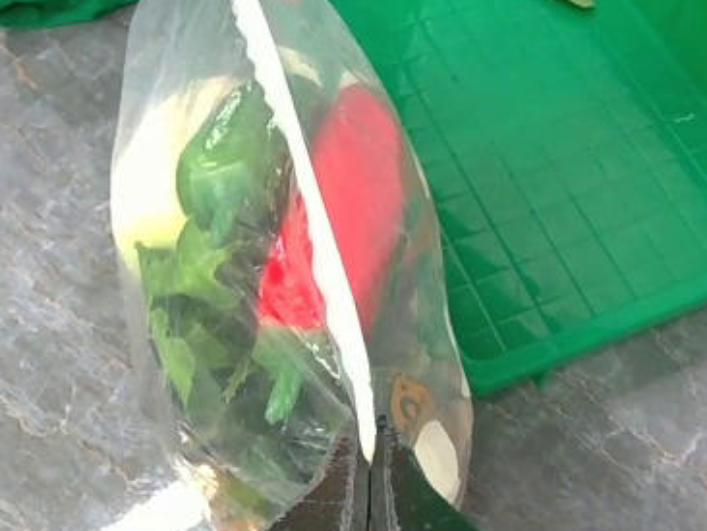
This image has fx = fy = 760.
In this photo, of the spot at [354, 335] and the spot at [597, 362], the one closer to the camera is the spot at [354, 335].
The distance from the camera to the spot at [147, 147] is 9.6in.
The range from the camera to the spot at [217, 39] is 9.1in.
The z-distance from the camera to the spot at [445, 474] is 7.2in.
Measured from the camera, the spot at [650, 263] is 16.3in away.
